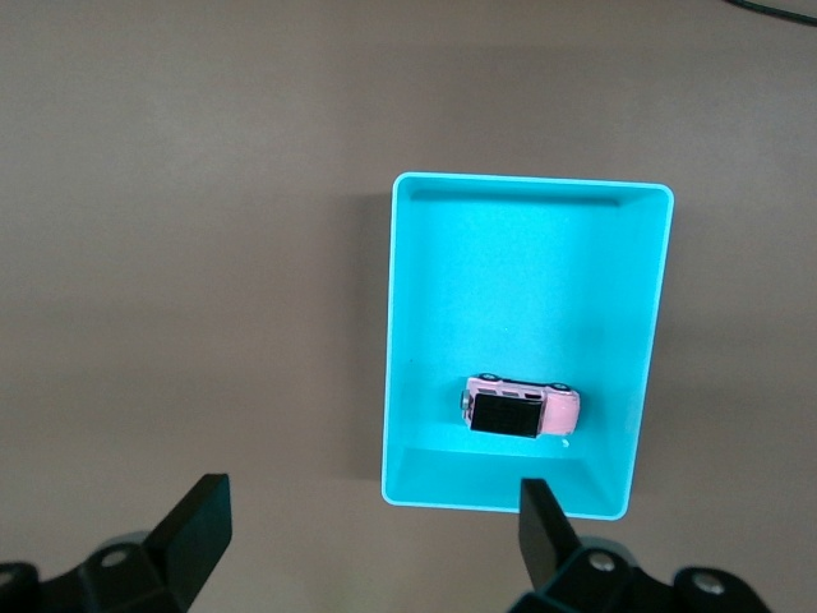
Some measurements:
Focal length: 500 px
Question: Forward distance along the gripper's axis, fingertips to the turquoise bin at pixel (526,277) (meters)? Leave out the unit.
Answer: 0.382

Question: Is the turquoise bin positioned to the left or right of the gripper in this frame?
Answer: right

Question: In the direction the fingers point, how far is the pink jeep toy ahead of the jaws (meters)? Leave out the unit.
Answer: 0.344

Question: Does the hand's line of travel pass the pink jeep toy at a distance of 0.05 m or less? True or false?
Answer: False.

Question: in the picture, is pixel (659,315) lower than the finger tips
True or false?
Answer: False.

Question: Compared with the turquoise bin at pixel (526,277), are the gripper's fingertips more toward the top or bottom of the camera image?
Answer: Bottom.

